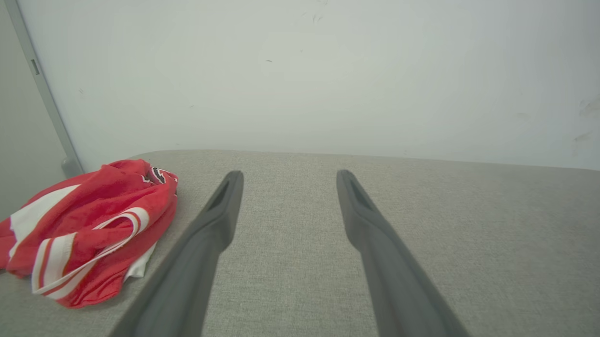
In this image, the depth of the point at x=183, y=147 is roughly 68.6 cm.
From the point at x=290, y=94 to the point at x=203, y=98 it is 23.0 cm.
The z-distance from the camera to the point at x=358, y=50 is 53.7 cm.
